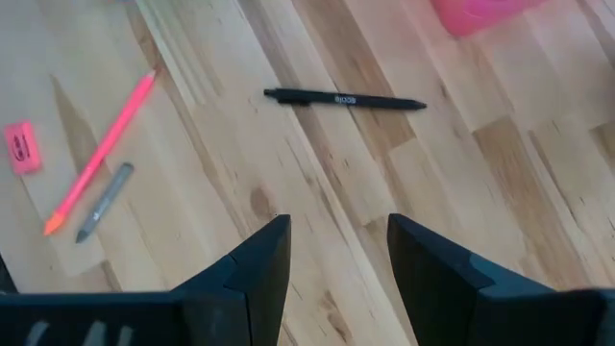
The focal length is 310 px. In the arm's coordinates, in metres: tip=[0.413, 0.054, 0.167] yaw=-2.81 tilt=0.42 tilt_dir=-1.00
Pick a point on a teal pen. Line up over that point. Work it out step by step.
Teal pen: at (125, 171)
Where the gripper would land: (345, 203)
Offset right in the image: about -0.207 m
Offset up in the image: about 0.029 m
Image right, in the arm's axes = (cos(yaw), sin(yaw)) = (cos(-2.81), sin(-2.81)) = (-0.946, -0.326)
Image up, in the arm's axes = (-sin(yaw), cos(yaw)) = (0.326, -0.946)
Move = offset right * image right + offset up * image up = -0.207 * (-0.946, -0.326) + 0.029 * (0.326, -0.946) = (0.205, 0.040) m
Target = tip + move = (0.413, 0.054) + (0.205, 0.040) = (0.618, 0.094) m
Distance to move = sqrt(0.205^2 + 0.040^2) = 0.209 m
Lined up before moving (within 0.02 m)? 0.209 >= 0.02, so no
